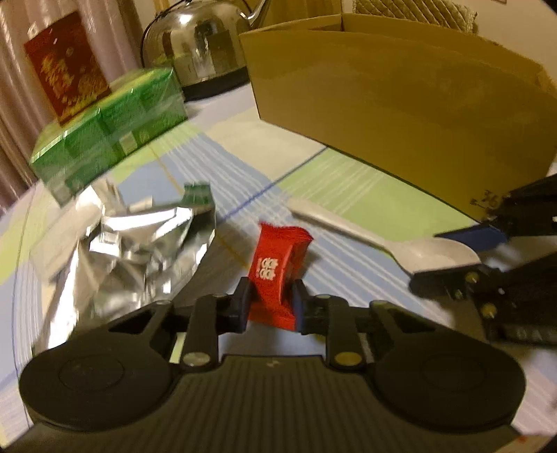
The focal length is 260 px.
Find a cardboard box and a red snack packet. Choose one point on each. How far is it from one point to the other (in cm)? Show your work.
Cardboard box: pixel (457, 115), depth ≈ 13.8 cm
Red snack packet: pixel (281, 249), depth ≈ 15.1 cm
Offset in the image plane ≈ 15.5 cm
Depth offset = 15.1 - 13.8 = 1.3 cm
Straight-line distance = √(offset in the image plane² + depth offset²) = √(15.5² + 1.3²) = 15.6 cm
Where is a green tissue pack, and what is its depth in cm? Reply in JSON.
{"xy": [72, 153], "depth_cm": 28.4}
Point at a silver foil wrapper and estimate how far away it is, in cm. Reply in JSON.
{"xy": [132, 258], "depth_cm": 14.3}
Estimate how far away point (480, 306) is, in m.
0.089
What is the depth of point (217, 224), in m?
0.229
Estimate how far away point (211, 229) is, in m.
0.153
